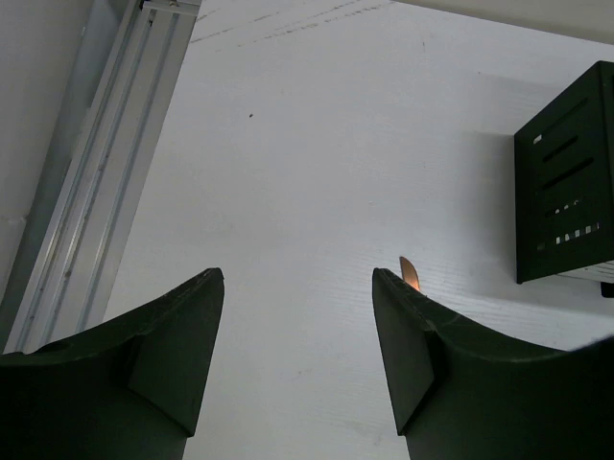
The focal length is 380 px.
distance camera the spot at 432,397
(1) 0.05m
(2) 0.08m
(2)
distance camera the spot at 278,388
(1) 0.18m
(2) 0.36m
(2)
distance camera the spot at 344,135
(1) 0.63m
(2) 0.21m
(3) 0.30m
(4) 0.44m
(4)
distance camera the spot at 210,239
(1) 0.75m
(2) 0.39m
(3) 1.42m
(2)
